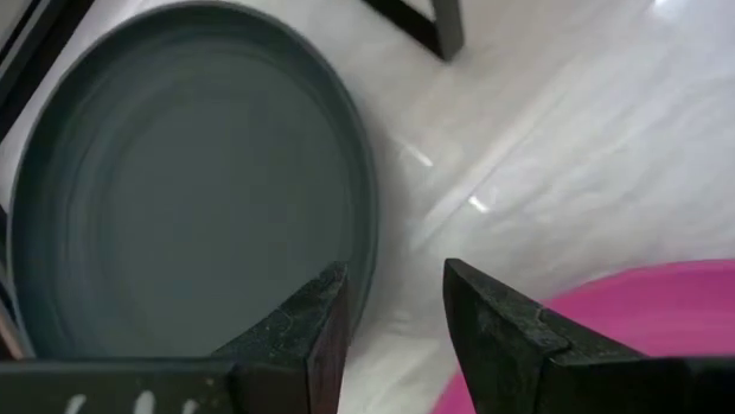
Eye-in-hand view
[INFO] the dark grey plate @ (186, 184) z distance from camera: 20 cm
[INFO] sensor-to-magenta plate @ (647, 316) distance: 13 cm
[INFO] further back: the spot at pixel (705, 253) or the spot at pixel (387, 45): the spot at pixel (387, 45)
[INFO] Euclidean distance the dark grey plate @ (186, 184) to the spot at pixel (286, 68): 8 cm
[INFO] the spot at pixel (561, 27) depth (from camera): 15 cm
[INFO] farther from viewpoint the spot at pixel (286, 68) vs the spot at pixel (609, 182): the spot at pixel (286, 68)
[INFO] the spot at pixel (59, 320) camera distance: 21 cm
